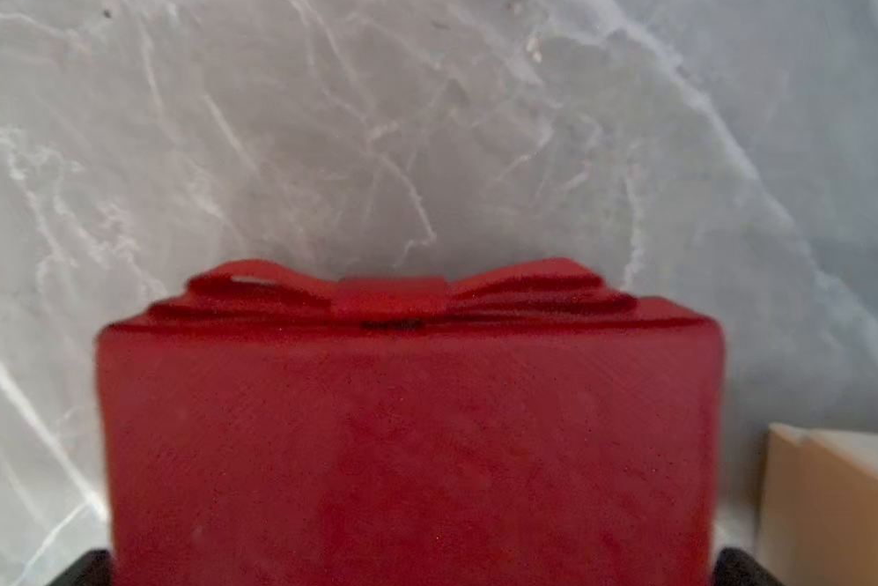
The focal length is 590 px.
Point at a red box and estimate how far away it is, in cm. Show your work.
Pixel: (409, 468)
Endpoints: (112, 524), (710, 521)
Span in the image = √((710 − 112)² + (524 − 521)²) = 598 px
Real span ≈ 7.9 cm
Distance = focal length × real span ÷ span in the image = 590 × 7.9 ÷ 598 = 7.8 cm
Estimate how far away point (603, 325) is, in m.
0.079
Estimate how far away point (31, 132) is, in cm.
11.3
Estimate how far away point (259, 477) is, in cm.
7.8
